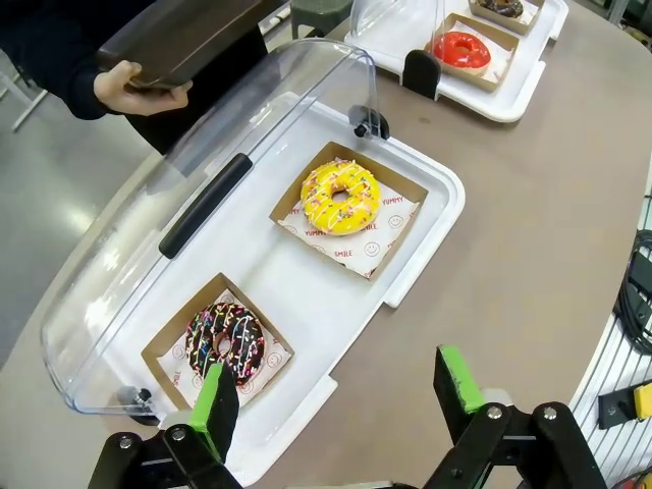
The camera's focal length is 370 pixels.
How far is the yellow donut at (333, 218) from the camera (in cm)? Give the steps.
Actual size ≈ 9.1 cm
Edges: (306, 215), (375, 180)
Size in pixels = √((375 - 306)² + (215 - 180)²) = 77 px
Distance from the camera = focal length · actual size / size in pixels = 370 · 9.1 / 77 = 43.7 cm
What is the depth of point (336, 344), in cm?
38.8
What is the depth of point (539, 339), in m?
0.374
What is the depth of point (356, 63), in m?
0.325
